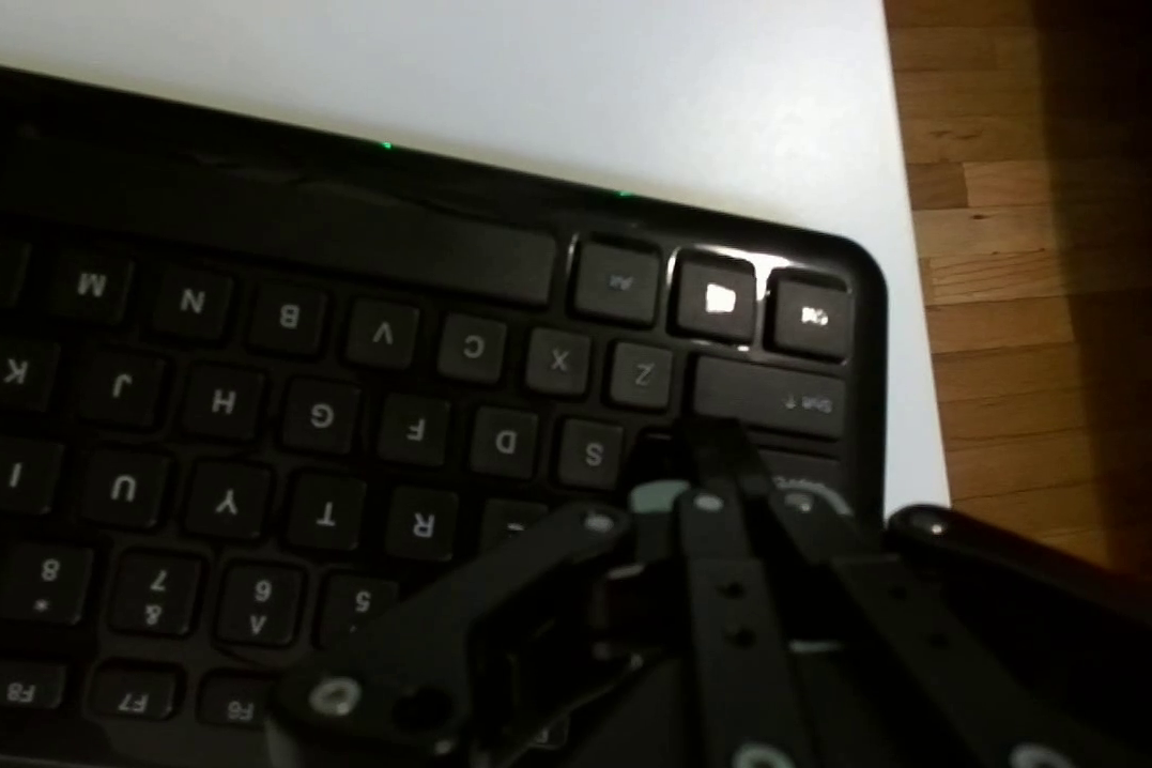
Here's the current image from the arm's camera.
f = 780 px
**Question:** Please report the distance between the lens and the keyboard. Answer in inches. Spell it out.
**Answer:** Six inches.

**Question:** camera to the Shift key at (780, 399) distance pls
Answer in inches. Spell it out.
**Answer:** Seven inches.

